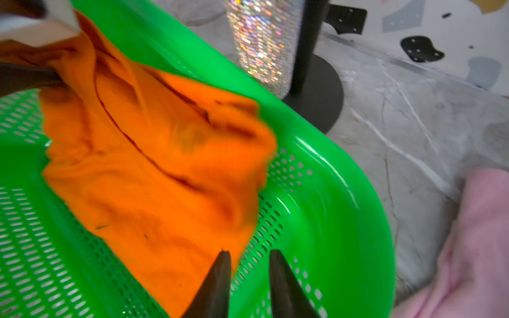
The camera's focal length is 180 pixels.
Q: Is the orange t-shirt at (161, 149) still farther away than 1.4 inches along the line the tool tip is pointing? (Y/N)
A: Y.
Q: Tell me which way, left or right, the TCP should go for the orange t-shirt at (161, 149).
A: Looks like left.
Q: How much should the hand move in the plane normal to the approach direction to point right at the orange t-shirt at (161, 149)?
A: Shift 2.7 inches to the left and 1.3 inches up.
